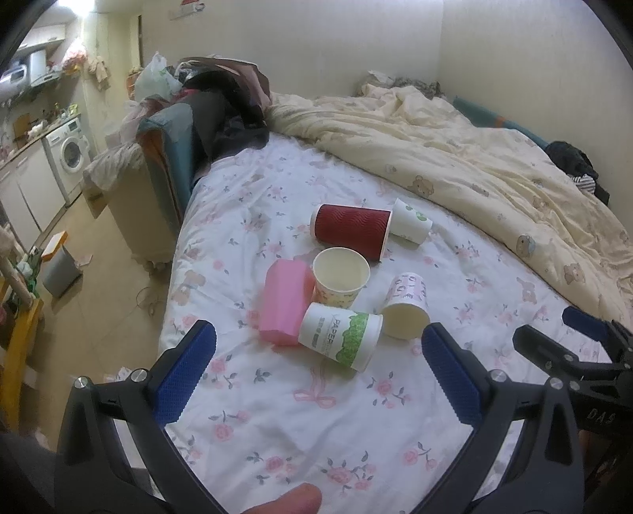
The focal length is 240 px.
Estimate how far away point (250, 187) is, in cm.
52.9
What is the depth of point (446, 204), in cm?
50.4
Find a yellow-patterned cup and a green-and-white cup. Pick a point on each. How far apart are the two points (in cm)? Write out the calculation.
Yellow-patterned cup: at (341, 276), depth: about 29.3 cm
Green-and-white cup: at (340, 335), depth: about 24.3 cm
Gap in the image plane: about 5.7 cm
Depth gap = 29.3 - 24.3 = 5.0 cm
Straight-line distance = sqrt(gap in the image plane^2 + depth gap^2) = sqrt(5.7^2 + 5.0^2) = 7.6 cm
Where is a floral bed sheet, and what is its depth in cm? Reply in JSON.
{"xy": [276, 414], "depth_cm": 21.8}
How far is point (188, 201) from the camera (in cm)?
49.5
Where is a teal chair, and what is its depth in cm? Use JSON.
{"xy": [170, 146], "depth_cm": 39.1}
